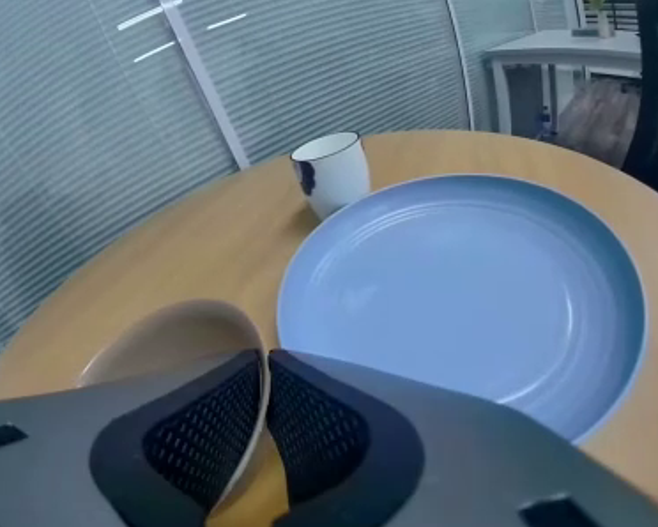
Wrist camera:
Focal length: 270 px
Operator: closest to cam between pixel (92, 87) and pixel (296, 262)?
Robot: Pixel (296, 262) sits closer.
Operator: closest to cam between pixel (221, 402) and pixel (267, 400)?
Robot: Pixel (221, 402) sits closer.
Operator: closest to cam between pixel (107, 27) and pixel (338, 38)?
Robot: Pixel (107, 27) sits closer.
Operator: Find the distance between pixel (418, 257) and the camera. In centimetres, please.
Robot: Around 22.9 centimeters.
